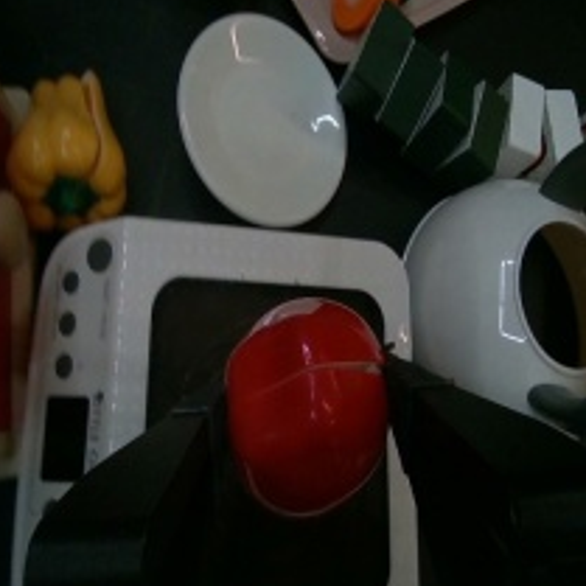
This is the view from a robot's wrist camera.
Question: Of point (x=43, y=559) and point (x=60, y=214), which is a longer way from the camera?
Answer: Point (x=60, y=214).

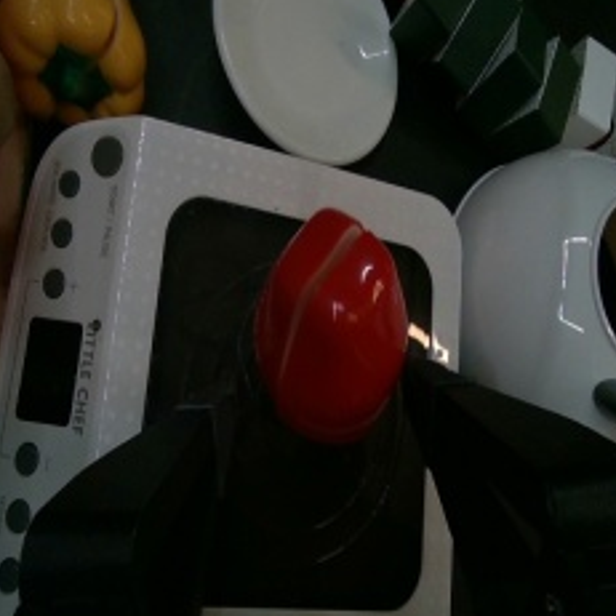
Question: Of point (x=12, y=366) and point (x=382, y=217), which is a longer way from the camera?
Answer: Point (x=382, y=217).

